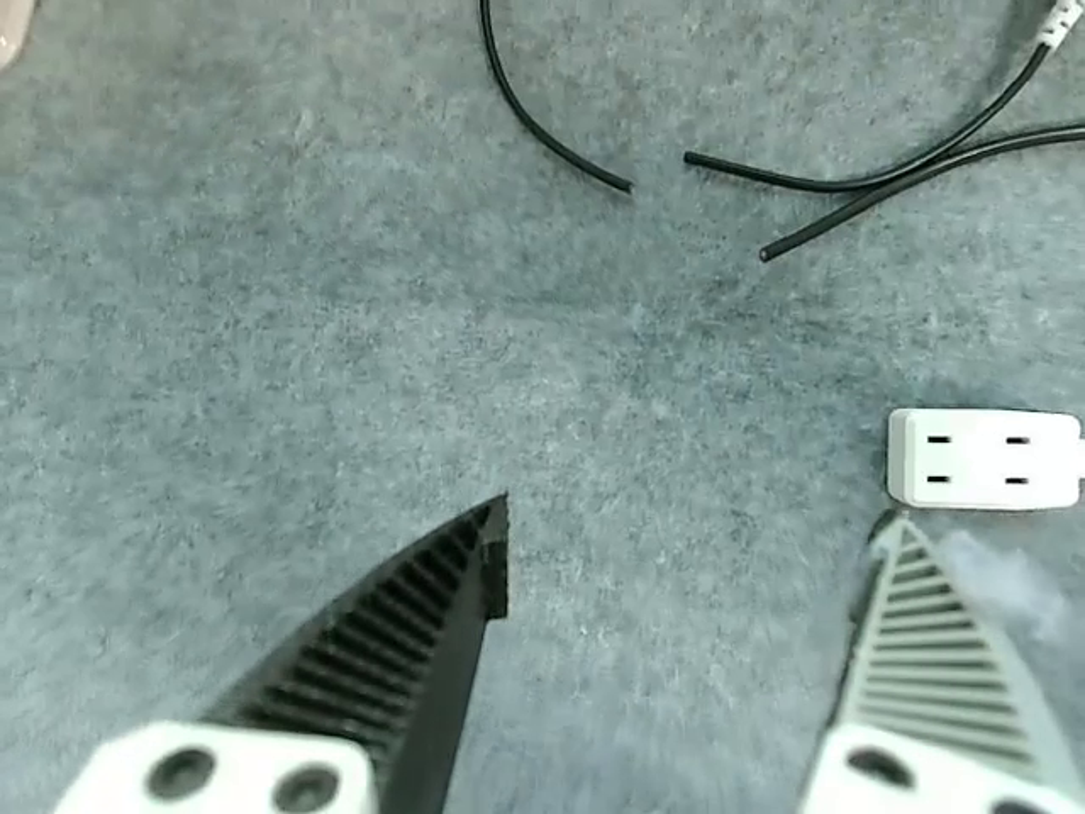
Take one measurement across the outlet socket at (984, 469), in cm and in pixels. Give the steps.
Actual size ≈ 2.9 cm
Edges: (984, 409), (984, 509)
Size in pixels = 509 - 409 = 100 px
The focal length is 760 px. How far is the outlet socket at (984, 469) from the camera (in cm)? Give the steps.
Distance from the camera = focal length · actual size / size in pixels = 760 · 2.9 / 100 = 22.0 cm
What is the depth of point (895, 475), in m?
0.239
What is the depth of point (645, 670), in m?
0.260
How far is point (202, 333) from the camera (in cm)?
30.5
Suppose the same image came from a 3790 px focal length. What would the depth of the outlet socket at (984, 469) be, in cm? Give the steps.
Distance from the camera = focal length · actual size / size in pixels = 3790 · 2.9 / 100 = 109.9 cm
